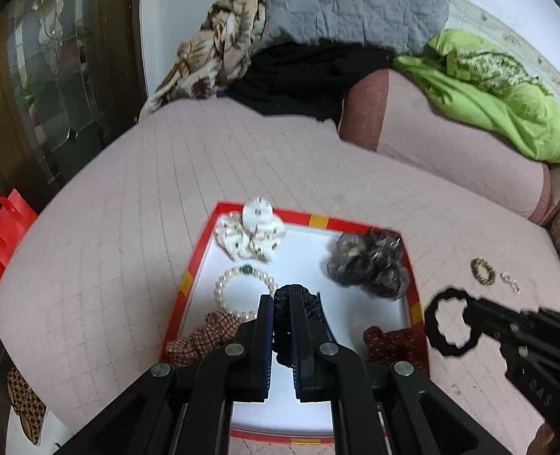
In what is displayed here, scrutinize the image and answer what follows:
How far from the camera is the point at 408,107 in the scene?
1.612ft

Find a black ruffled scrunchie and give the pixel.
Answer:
(306,296)

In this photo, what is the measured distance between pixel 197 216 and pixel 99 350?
0.228 m

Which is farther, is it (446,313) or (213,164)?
(213,164)

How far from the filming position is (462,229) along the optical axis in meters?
0.388

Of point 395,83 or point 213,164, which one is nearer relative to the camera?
point 213,164

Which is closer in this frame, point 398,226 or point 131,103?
point 398,226

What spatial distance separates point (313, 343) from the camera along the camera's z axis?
76 mm

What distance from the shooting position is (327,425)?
16.5 centimetres

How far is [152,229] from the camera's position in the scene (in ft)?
1.022

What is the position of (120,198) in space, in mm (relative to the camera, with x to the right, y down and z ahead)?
(-278, -54, 352)

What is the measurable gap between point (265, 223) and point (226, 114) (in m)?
0.435

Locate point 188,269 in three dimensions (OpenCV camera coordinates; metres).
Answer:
(-0.097, 0.044, 0.240)

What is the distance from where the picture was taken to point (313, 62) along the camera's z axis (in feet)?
1.778

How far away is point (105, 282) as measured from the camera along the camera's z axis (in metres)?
0.244

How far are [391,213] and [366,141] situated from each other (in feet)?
0.870

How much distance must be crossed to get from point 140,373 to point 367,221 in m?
0.375

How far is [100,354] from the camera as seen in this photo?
0.182 meters
